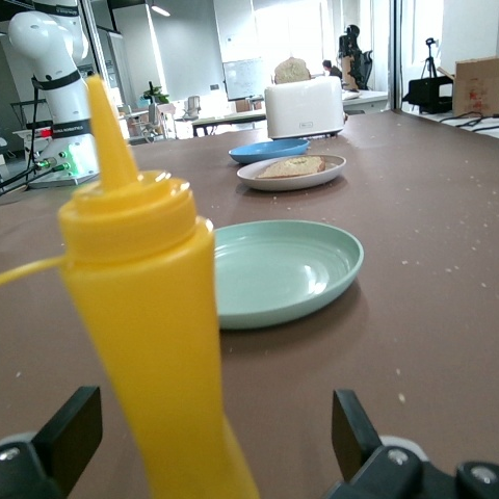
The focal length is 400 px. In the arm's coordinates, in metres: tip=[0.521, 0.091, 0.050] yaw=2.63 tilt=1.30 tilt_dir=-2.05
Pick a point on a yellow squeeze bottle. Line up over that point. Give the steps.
Yellow squeeze bottle: pixel (136, 267)
Where the gripper would land: (238, 477)
Gap right in the picture: about -0.006 m
Gap up in the picture: about -0.036 m, ignoring height (the point only appears above the landing spot because of the viewpoint)
Picture right, in the arm's axes = (cos(yaw), sin(yaw)) = (cos(2.63), sin(2.63)) = (-0.872, 0.490)
Picture up, in the arm's axes = (-sin(yaw), cos(yaw)) = (-0.490, -0.872)
Move = gap right * picture right + gap up * picture up = -0.006 * (-0.872, 0.490) + (-0.036) * (-0.490, -0.872) = (0.023, 0.028) m
Goal = tip + move = (0.521, 0.091) + (0.023, 0.028) = (0.544, 0.119) m
Length of the move = sqrt(0.023^2 + 0.028^2) = 0.036 m
Lined up already (within 0.02 m)? 0.036 >= 0.02, so no
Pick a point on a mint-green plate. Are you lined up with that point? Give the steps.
Mint-green plate: pixel (282, 269)
Where the gripper would land: (238, 477)
Gap right in the picture: about 0.041 m
Gap up in the picture: about 0.220 m
Picture right, in the arm's axes = (cos(yaw), sin(yaw)) = (cos(2.63), sin(2.63)) = (-0.872, 0.490)
Picture up, in the arm's axes = (-sin(yaw), cos(yaw)) = (-0.490, -0.872)
Move = gap right * picture right + gap up * picture up = 0.041 * (-0.872, 0.490) + 0.220 * (-0.490, -0.872) = (-0.144, -0.172) m
Goal = tip + move = (0.521, 0.091) + (-0.144, -0.172) = (0.377, -0.081) m
Length of the move = sqrt((-0.144)^2 + (-0.172)^2) = 0.224 m
Lined up (within 0.02 m)? 0.224 >= 0.02, so no
